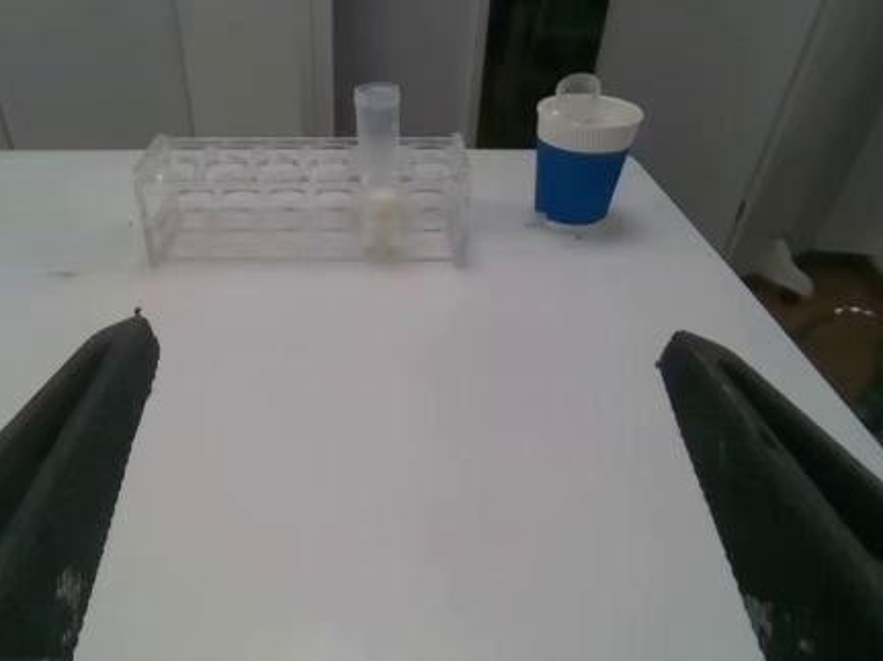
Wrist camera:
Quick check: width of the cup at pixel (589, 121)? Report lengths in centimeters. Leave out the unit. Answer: 6.8
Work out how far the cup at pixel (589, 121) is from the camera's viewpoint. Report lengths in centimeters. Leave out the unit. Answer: 50.1
